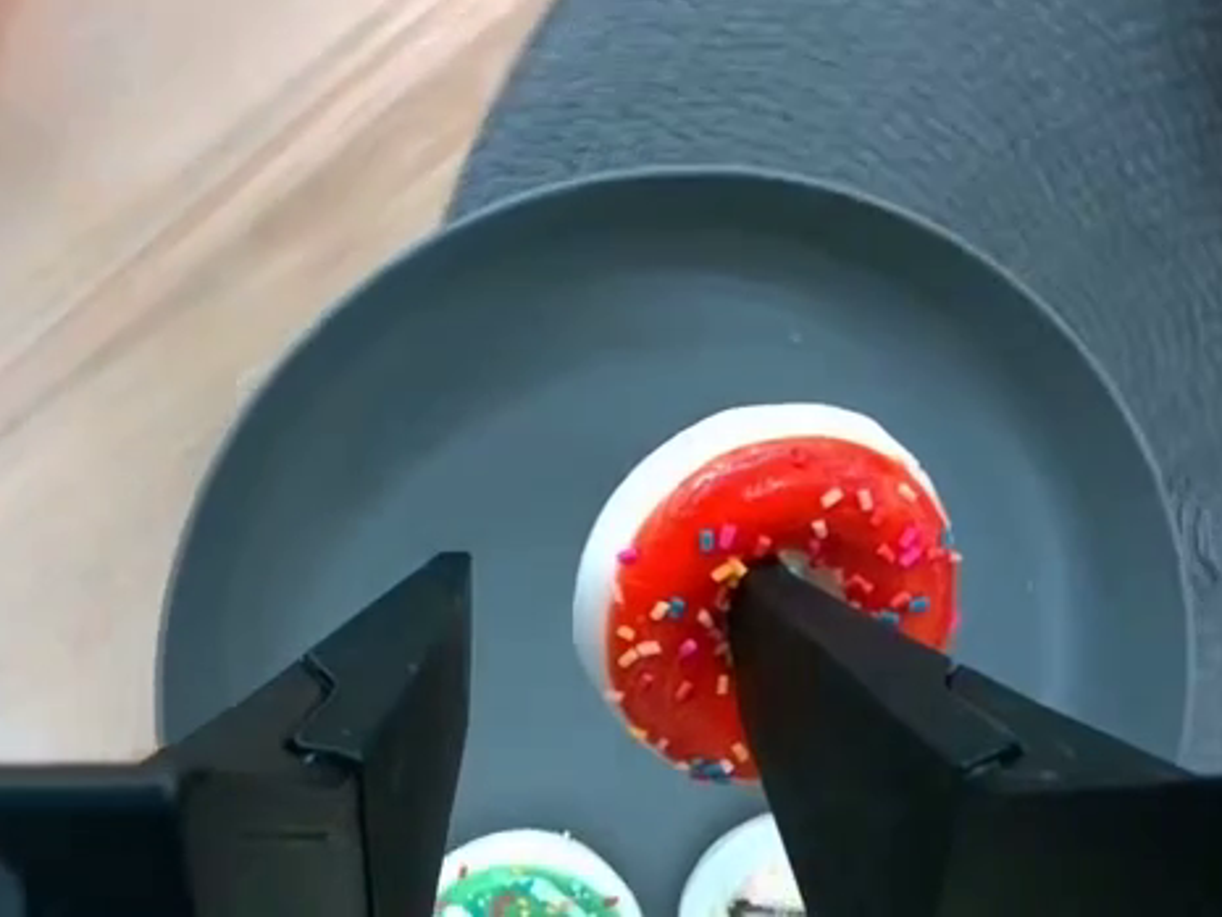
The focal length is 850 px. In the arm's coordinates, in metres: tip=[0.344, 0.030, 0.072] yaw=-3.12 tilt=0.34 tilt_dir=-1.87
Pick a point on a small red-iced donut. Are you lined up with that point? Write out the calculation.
Small red-iced donut: pixel (784, 482)
Where the gripper would land: (615, 601)
Offset right in the picture ≈ 0.015 m
Offset up in the picture ≈ 0.016 m
Picture right, in the arm's axes = (cos(yaw), sin(yaw)) = (cos(-3.12), sin(-3.12)) = (-1.000, -0.022)
Picture up, in the arm's axes = (-sin(yaw), cos(yaw)) = (0.022, -1.000)
Move = offset right × picture right + offset up × picture up = 0.015 × (-1.000, -0.022) + 0.016 × (0.022, -1.000) = (-0.015, -0.016) m
New position = tip + move = (0.344, 0.030) + (-0.015, -0.016) = (0.329, 0.014) m
Length of the move = √((-0.015)² + (-0.016)²) = 0.022 m
Lined up (within 0.02 m)? 0.022 ≥ 0.02, so no
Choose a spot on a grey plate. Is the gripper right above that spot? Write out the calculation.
Grey plate: pixel (639, 300)
Where the gripper would land: (615, 601)
Offset right in the picture ≈ 0.015 m
Offset up in the picture ≈ 0.047 m
Picture right, in the arm's axes = (cos(yaw), sin(yaw)) = (cos(-3.12), sin(-3.12)) = (-1.000, -0.022)
Picture up, in the arm's axes = (-sin(yaw), cos(yaw)) = (0.022, -1.000)
Move = offset right × picture right + offset up × picture up = 0.015 × (-1.000, -0.022) + 0.047 × (0.022, -1.000) = (-0.014, -0.047) m
New position = tip + move = (0.344, 0.030) + (-0.014, -0.047) = (0.330, -0.017) m
Length of the move = √((-0.014)² + (-0.047)²) = 0.049 m
Lined up (within 0.02 m)? 0.049 ≥ 0.02, so no
